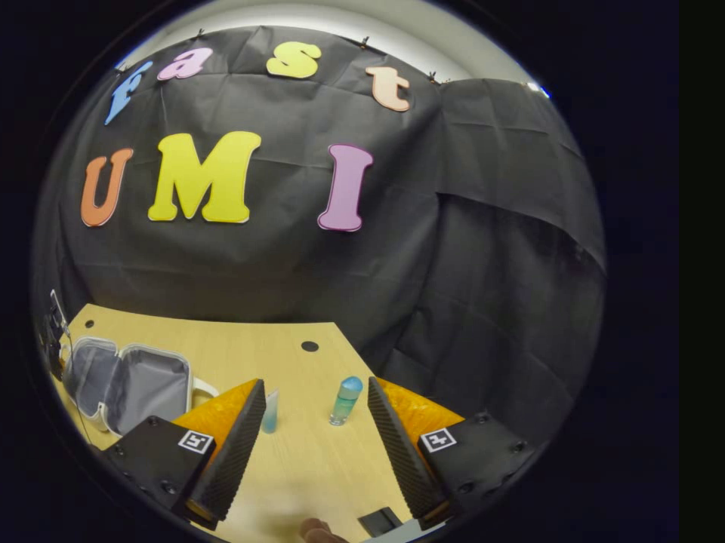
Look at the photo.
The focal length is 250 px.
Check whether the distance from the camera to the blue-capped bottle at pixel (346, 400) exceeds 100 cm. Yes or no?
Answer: No
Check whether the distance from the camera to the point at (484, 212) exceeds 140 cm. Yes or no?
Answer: No
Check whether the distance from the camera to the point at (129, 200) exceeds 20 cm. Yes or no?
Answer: Yes
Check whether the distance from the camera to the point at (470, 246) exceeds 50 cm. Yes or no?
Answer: Yes
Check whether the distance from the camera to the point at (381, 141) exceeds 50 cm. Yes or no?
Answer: Yes
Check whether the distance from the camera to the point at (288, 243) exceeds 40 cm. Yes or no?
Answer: Yes
